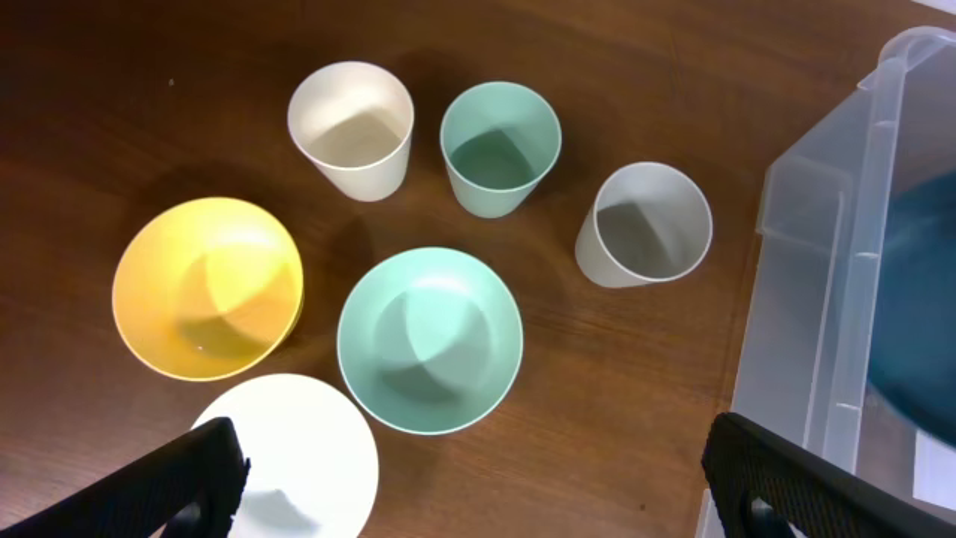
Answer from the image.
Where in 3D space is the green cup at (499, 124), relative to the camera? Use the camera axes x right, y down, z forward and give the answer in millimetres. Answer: [15, -107, 358]
